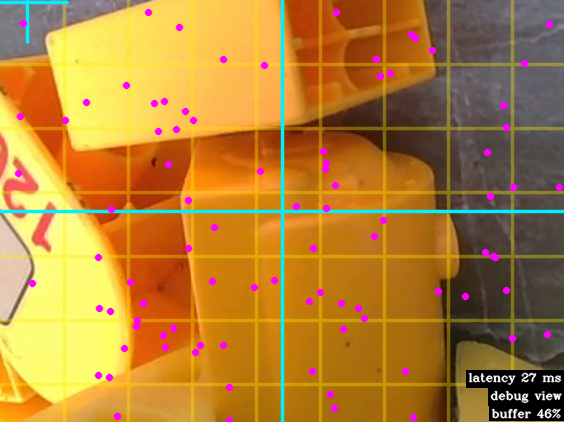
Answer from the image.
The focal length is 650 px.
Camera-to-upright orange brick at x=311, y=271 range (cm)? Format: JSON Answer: {"result_cm": 6.9}
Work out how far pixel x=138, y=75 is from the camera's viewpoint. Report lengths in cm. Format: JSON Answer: {"result_cm": 7.5}
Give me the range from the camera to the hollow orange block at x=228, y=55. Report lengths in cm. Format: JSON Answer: {"result_cm": 6.6}
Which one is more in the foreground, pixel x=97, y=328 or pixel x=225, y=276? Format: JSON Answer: {"result": "pixel x=225, y=276"}
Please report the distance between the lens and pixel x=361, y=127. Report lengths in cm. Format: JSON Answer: {"result_cm": 9.5}
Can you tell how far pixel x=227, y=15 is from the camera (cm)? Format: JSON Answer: {"result_cm": 6.4}
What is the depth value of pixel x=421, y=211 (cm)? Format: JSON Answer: {"result_cm": 7.4}
